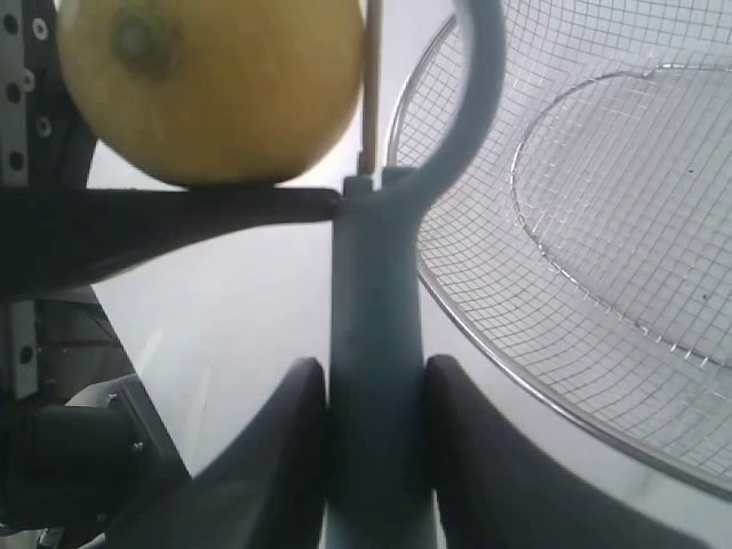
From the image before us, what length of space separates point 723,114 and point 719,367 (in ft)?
0.381

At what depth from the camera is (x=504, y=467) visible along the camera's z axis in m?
0.076

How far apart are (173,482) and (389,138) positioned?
329 mm

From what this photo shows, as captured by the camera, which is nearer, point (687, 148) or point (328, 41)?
point (328, 41)

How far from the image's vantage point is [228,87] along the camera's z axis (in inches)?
3.63

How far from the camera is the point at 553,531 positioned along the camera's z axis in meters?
0.060

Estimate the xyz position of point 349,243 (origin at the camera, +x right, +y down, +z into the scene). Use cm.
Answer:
(-0.3, -0.2, 11.3)

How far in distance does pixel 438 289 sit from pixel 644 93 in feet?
0.482

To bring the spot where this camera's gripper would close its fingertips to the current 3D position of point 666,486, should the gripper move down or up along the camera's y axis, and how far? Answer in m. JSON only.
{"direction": "down", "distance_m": 0.066}

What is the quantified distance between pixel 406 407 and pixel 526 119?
265mm

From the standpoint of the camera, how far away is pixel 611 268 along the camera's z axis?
279 millimetres

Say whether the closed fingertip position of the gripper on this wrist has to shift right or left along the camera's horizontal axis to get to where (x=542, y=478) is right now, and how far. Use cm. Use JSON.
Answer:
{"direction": "right", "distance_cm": 2.1}

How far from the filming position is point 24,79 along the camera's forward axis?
0.436 ft

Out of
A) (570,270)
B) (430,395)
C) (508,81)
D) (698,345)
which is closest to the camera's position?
(430,395)

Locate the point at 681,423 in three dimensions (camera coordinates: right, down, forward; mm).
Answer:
(132, 72, 238)

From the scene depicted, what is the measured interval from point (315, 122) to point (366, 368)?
4.6 cm

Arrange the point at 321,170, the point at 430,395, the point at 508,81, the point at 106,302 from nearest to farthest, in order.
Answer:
the point at 430,395
the point at 508,81
the point at 321,170
the point at 106,302

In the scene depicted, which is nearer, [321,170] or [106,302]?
[321,170]

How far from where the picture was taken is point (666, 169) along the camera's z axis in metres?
0.275

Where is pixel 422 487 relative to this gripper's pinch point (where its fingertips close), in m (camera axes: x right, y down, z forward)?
(0.009, 0.009, -0.019)

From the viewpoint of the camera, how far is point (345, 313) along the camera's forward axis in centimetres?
10.8

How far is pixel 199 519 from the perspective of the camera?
6.6 cm

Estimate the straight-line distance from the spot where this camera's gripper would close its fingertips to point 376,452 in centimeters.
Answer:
2.1

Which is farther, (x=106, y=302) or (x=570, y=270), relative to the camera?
(x=106, y=302)

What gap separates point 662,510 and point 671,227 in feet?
0.409

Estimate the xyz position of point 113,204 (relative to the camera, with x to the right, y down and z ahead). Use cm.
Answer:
(-5.3, -1.0, 11.9)

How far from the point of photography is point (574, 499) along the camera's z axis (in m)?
0.067
